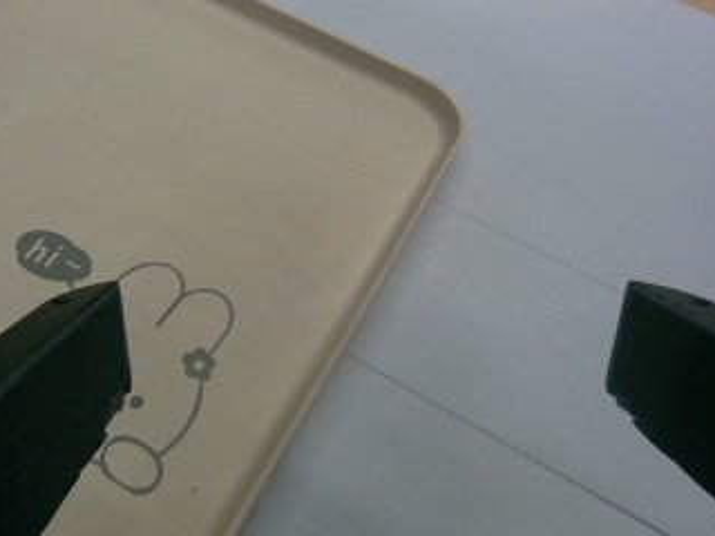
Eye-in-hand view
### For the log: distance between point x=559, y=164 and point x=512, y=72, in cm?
Somewhere around 7.2 cm.

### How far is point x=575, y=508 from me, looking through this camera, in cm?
About 19.0 cm.

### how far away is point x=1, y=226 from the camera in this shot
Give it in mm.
About 187 mm from the camera.

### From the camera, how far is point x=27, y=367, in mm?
Roughly 59 mm.

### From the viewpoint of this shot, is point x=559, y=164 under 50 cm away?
yes

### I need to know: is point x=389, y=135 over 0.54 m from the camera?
no

